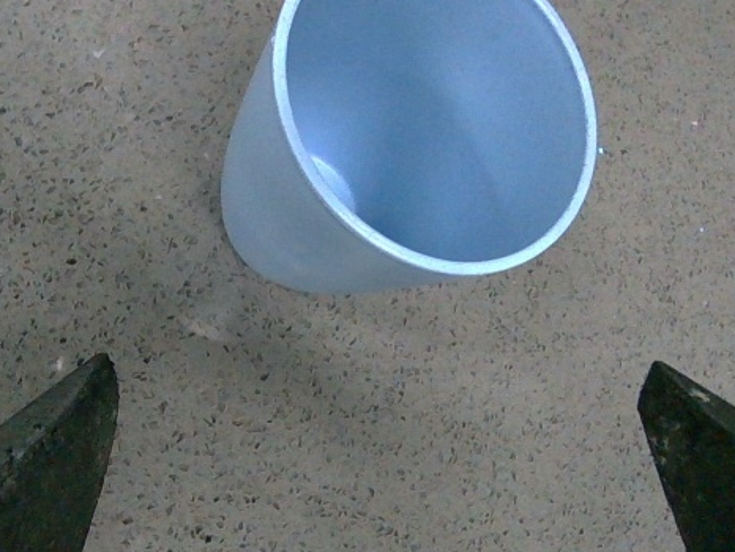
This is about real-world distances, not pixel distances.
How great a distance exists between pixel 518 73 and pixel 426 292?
4.11 inches

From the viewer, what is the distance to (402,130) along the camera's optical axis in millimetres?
202

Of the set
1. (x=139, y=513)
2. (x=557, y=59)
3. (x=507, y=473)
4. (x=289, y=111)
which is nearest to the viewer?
(x=289, y=111)

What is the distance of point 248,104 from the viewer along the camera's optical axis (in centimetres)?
13.6

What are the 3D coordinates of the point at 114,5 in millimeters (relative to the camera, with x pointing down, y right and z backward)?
(-94, -88, -211)

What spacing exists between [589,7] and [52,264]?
0.279 meters

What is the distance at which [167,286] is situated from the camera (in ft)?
0.668

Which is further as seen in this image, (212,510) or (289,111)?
(212,510)

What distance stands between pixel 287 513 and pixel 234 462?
2.5 cm

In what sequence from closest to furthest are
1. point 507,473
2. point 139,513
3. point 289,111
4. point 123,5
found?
1. point 289,111
2. point 139,513
3. point 123,5
4. point 507,473

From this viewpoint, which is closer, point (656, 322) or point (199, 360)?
point (199, 360)

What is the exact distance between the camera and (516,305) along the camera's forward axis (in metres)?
0.266

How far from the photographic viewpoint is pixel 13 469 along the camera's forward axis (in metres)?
0.070

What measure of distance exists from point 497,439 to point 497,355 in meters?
0.032

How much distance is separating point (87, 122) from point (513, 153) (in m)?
0.136

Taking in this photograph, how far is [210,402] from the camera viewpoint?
204 millimetres

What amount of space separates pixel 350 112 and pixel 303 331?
0.077m

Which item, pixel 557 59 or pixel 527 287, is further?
pixel 527 287

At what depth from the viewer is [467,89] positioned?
0.177 meters

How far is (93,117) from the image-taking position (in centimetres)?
20.1

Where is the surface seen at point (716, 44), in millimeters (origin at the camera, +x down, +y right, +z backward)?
(-128, 193, -361)

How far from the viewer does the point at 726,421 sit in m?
0.088

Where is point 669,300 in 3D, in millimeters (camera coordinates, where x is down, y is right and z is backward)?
(11, 141, -307)
